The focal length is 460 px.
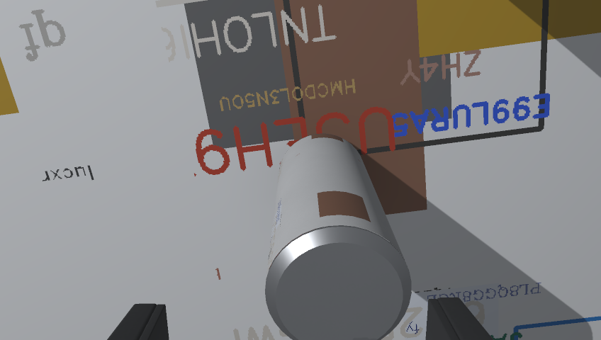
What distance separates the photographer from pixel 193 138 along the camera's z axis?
28.2cm

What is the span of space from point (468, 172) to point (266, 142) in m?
0.128

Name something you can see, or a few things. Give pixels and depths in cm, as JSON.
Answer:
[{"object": "can", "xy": [332, 248], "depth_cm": 15.6}]

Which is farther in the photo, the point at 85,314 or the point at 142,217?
the point at 85,314

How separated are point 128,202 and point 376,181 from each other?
159 millimetres

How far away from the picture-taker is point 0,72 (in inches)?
10.57

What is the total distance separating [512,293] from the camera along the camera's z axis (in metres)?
0.319

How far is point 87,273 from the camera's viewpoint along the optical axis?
1.026 feet

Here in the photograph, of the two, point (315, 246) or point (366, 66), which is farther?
point (366, 66)

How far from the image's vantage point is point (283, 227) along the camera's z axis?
0.585 feet

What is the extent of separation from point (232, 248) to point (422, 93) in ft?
0.513

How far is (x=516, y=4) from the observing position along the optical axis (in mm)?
257

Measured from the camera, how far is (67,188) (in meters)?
0.292

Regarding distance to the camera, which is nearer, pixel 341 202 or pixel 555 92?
pixel 341 202

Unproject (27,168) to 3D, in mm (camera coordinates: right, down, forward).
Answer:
(-170, -1, 288)

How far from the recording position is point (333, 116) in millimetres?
278

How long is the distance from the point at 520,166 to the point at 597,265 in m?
0.095

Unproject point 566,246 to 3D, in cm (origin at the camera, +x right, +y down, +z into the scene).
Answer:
(17.7, 5.1, 30.7)
